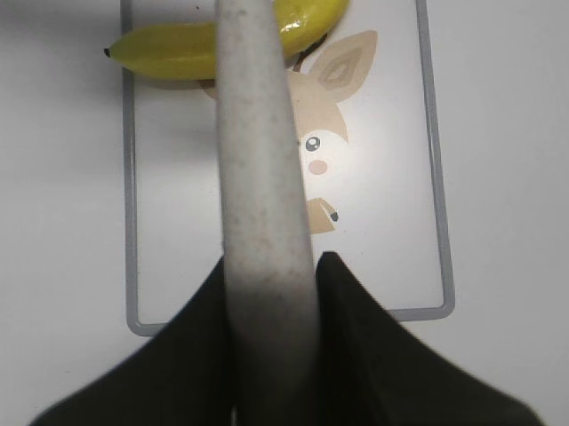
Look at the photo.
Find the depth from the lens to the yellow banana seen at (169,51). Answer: 28.6 centimetres.
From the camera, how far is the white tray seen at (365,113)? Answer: 31.5 centimetres.
